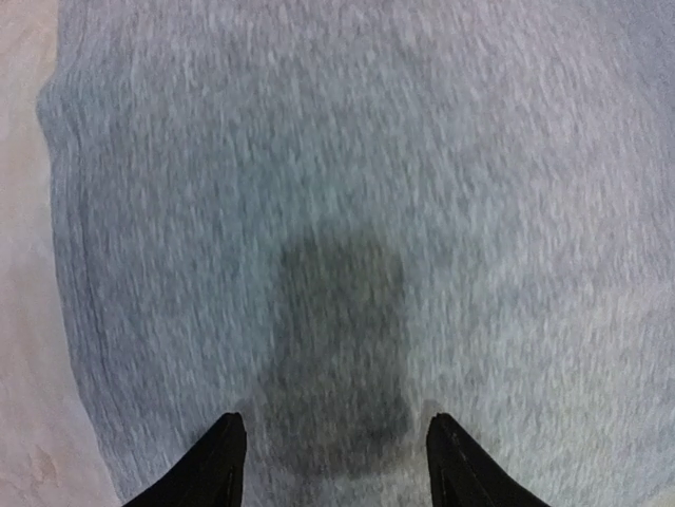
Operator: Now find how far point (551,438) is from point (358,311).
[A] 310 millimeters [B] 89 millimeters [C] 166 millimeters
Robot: [B] 89 millimeters
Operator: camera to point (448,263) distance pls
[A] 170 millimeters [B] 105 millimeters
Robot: [B] 105 millimeters
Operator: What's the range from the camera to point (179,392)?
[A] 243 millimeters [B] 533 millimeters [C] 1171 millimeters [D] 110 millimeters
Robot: [D] 110 millimeters
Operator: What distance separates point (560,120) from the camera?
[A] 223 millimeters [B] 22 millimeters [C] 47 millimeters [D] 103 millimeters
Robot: [D] 103 millimeters
